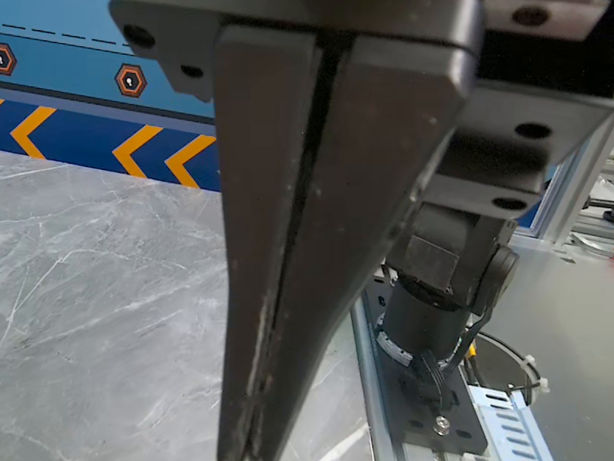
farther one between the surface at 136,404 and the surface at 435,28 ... surface at 136,404
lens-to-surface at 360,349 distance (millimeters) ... 456
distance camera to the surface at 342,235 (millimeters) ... 91
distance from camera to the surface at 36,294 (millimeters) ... 408
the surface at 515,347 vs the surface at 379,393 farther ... surface at 515,347
